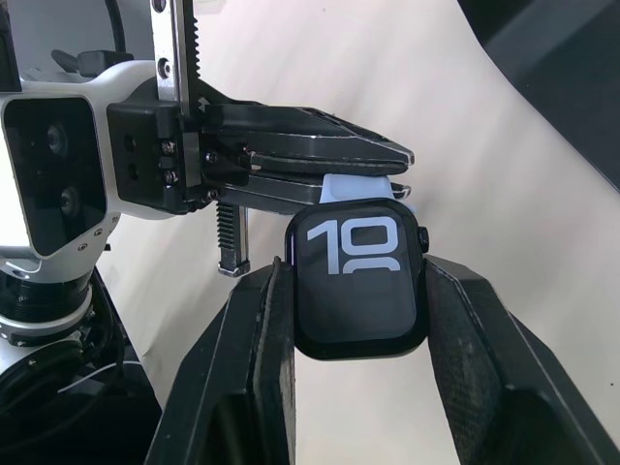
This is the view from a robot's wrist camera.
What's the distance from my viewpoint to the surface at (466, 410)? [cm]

It's 7 cm away.

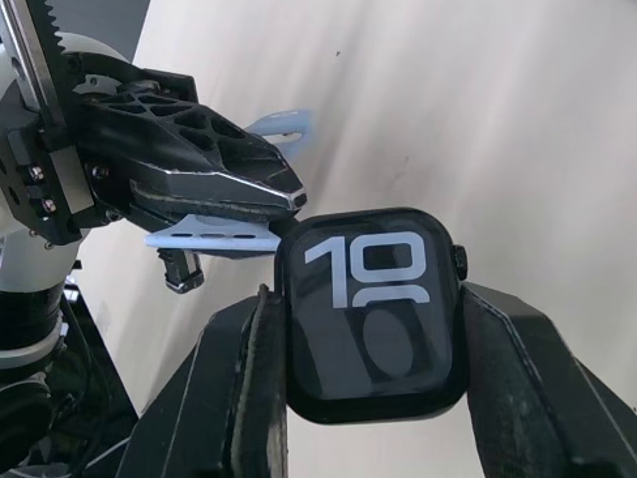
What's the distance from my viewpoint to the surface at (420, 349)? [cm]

It's 9 cm away.

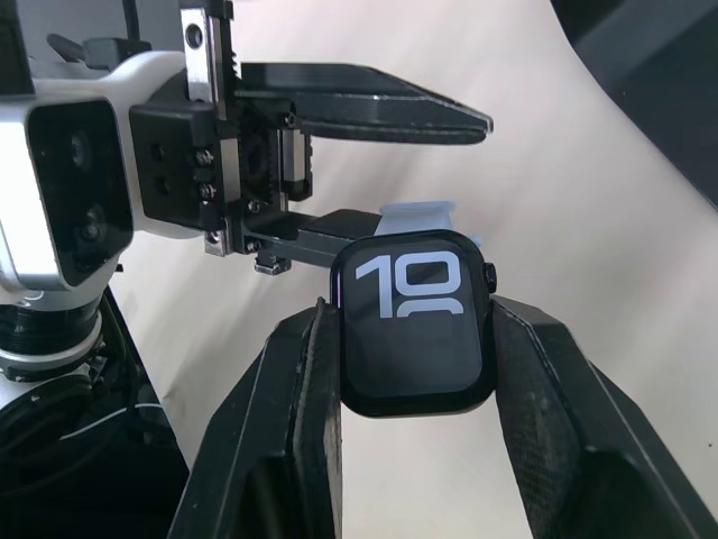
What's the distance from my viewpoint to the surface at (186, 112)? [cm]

It's 12 cm away.

